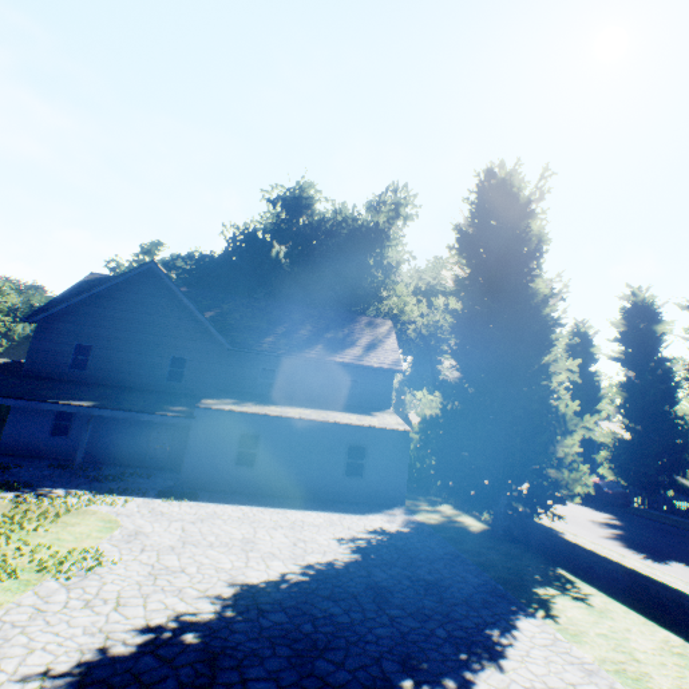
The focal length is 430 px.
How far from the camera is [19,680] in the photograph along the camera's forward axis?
6.09 meters

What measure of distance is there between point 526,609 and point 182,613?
7187mm

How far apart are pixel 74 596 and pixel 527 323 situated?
51.4ft

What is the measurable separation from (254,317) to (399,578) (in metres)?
20.9

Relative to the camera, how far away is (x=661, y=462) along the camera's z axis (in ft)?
89.6

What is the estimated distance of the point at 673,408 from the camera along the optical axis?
29.4 meters

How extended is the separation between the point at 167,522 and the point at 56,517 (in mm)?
2864

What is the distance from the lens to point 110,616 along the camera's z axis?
7.92 m

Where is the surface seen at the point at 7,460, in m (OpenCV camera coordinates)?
(-15.55, 5.30, 21.67)

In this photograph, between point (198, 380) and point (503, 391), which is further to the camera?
point (198, 380)

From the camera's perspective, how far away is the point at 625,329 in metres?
30.7

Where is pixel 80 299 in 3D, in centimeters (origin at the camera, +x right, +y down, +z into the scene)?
(-1453, -262, 2488)

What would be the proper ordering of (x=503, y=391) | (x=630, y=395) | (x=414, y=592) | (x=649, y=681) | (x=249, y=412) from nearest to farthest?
(x=649, y=681) → (x=414, y=592) → (x=503, y=391) → (x=249, y=412) → (x=630, y=395)

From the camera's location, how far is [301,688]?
634 cm

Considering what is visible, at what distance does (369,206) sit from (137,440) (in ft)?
99.7

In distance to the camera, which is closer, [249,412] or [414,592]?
[414,592]

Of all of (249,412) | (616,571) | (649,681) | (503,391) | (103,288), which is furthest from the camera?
(103,288)

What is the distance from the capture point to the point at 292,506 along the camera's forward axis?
18.0m

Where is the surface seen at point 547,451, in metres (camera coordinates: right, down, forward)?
(7.65, 3.98, 15.82)

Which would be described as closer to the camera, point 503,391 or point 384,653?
point 384,653

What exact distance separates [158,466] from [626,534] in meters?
23.5

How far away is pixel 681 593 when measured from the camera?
9.52m

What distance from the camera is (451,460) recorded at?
15418 mm
